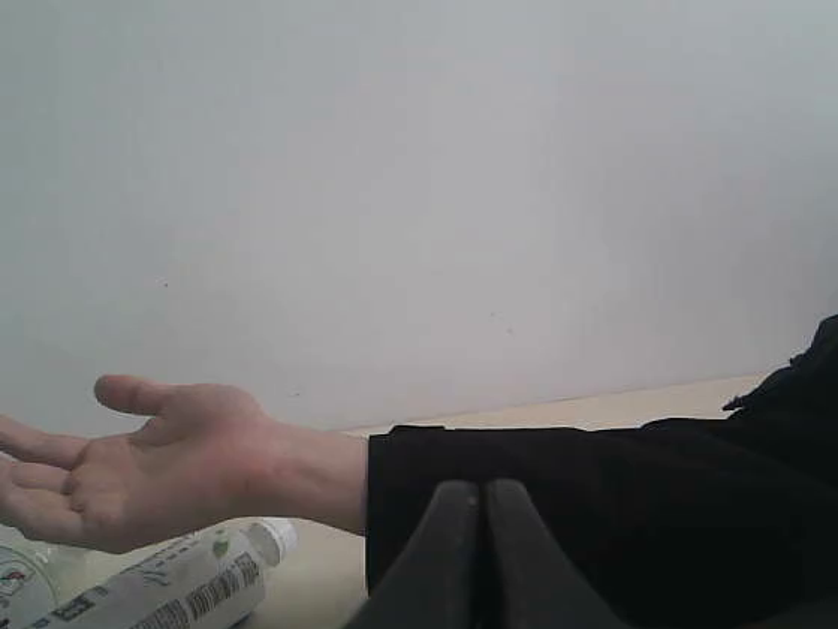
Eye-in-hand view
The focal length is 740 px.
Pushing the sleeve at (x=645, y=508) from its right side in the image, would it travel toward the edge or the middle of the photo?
The middle.
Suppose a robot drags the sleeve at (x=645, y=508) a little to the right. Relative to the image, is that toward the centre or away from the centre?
Away from the centre.
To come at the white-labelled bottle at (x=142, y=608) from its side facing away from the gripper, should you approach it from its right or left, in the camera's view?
Left.
